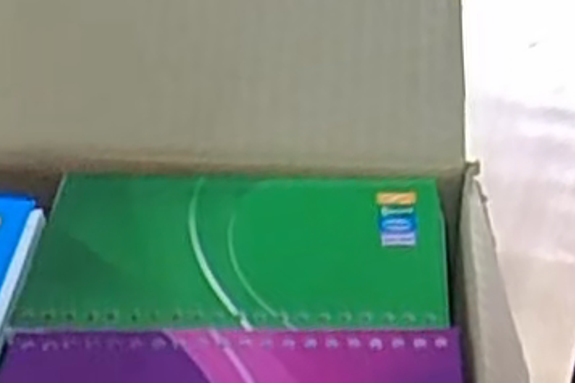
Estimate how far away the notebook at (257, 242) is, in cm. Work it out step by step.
Opposite edges: (32, 256), (449, 256)
Actual size ≈ 13.5 cm
Apparent size = 449 − 32 = 417 px
Focal length ≈ 1110 px
Depth = focal length × actual size ÷ apparent size = 1110 × 13.5 ÷ 417 = 35.9 cm
